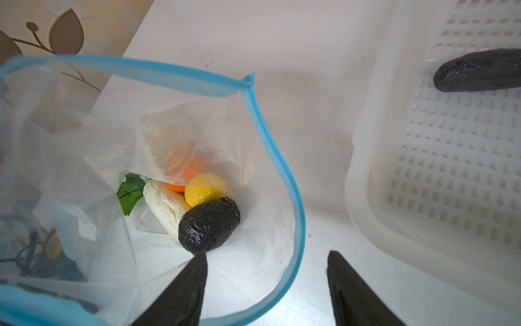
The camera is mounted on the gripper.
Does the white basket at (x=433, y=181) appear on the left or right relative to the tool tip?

right

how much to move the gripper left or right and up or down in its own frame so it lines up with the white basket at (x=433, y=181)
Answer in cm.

right by 18.5 cm, down by 2.4 cm

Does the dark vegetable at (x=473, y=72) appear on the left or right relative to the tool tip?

right

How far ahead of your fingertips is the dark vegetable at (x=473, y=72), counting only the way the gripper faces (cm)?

14.4 cm

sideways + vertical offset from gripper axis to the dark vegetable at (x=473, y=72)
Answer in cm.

right by 21.9 cm, up by 7.7 cm

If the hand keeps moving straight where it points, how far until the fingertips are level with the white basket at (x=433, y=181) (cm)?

10.5 cm

